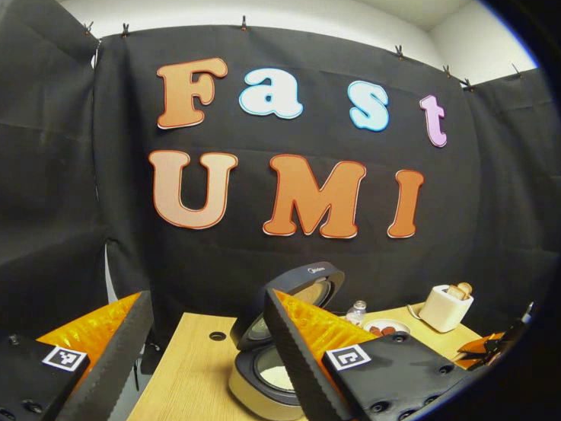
the point at column 322, row 210 z distance from camera = 86.6 cm
the point at column 109, row 336 z distance from camera = 7.8 cm
the point at column 316, row 224 z distance from camera = 87.2 cm
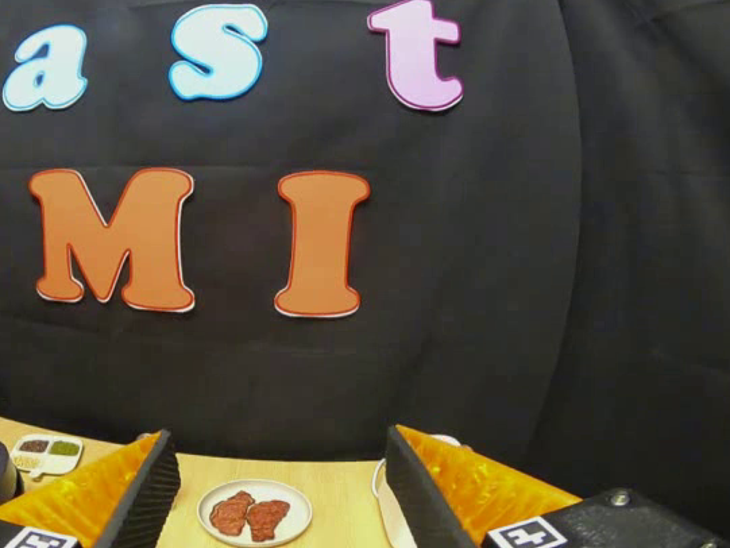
the compartment tray at column 47, row 451 z distance from camera = 66.8 cm
the point at column 243, row 375 z distance from camera = 82.2 cm
the point at column 336, row 450 z distance from camera = 89.0 cm
